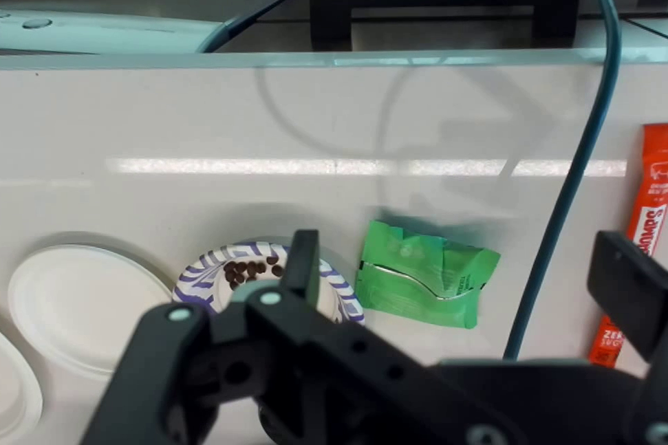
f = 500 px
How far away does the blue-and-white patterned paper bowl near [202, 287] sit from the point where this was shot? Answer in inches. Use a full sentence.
From where the picture was taken, the blue-and-white patterned paper bowl near [202, 287] is about 15.6in away.
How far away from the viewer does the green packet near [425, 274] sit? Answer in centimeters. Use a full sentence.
The camera is separated from the green packet near [425, 274] by 37.1cm.
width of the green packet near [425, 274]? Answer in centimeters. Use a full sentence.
For the green packet near [425, 274], the width is 9.2cm.
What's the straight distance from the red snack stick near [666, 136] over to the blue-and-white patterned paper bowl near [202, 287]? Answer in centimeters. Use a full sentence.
The direct distance between the red snack stick near [666, 136] and the blue-and-white patterned paper bowl near [202, 287] works out to 34.7cm.
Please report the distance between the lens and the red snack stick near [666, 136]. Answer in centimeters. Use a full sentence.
The distance between the lens and the red snack stick near [666, 136] is 32.7cm.
